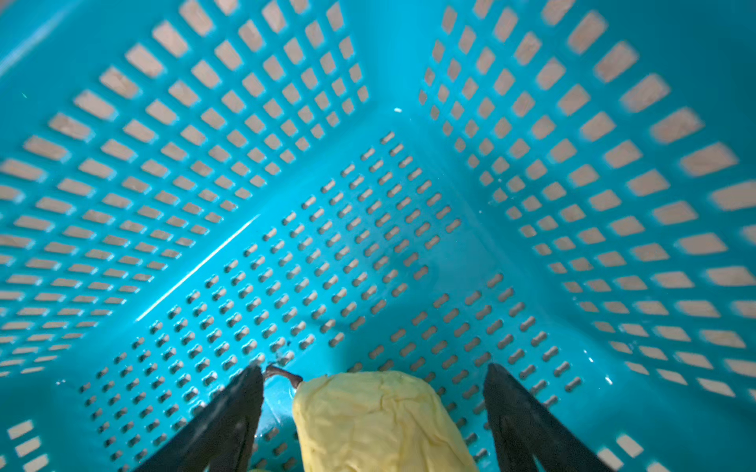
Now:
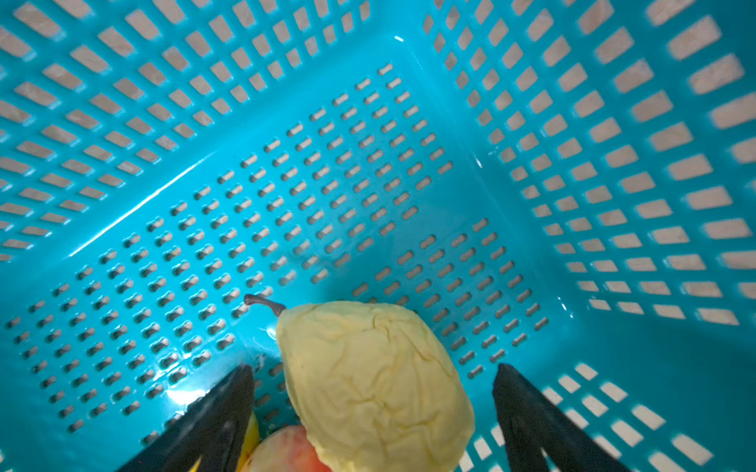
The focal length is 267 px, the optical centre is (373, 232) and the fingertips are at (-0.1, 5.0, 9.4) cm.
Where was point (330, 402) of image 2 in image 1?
out of view
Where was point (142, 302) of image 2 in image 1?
[183, 368]
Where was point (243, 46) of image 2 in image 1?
[257, 146]
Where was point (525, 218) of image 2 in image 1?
[541, 273]
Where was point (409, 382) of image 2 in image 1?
[416, 471]
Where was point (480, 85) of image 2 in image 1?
[477, 150]
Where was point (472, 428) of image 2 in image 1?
out of view
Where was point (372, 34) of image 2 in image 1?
[373, 109]
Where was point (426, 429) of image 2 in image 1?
out of view
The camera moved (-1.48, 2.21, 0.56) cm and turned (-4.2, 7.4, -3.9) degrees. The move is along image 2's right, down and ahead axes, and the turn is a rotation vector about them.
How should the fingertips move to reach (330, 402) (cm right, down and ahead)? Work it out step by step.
In image 1: out of view, so can't triangulate
Depth by eye ≈ 9.3 cm
Right of the camera ≈ -1.5 cm
Down from the camera ≈ 5.6 cm
Offset = (right, down, depth) - fingertips = (-1.5, 5.6, 9.3) - (-0.1, 5.0, 9.4) = (-1.4, 0.6, -0.1) cm
Between the fingers? yes
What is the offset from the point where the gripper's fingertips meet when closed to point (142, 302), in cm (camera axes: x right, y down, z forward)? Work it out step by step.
In image 1: (183, 368)
Lens distortion: small, but non-square pixels can throw off triangulation
Depth by eye ≈ 14.7 cm
Right of the camera ≈ -12.8 cm
Down from the camera ≈ 3.7 cm
Offset = (right, down, depth) - fingertips = (-12.8, 3.7, 14.7) - (-0.1, 5.0, 9.4) = (-12.7, -1.3, 5.3) cm
Between the fingers? no
